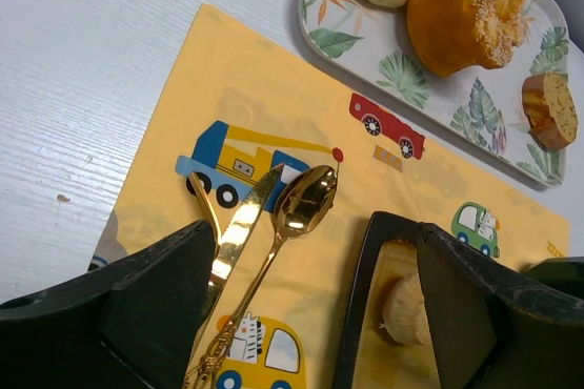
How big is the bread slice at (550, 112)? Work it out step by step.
True size ≈ 10.5 cm
Endpoints: (539, 75), (561, 148)
Apparent size = √((561 - 539)² + (148 - 75)²) = 76 px
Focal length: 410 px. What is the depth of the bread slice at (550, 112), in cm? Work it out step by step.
Depth = focal length · true size / apparent size = 410 · 10.5 / 76 = 56.6 cm
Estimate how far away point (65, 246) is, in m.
0.252
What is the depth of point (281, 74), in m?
0.355
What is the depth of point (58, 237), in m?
0.251
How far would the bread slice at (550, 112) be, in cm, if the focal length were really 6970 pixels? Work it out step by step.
Depth = focal length · true size / apparent size = 6970 · 10.5 / 76 = 963.0 cm
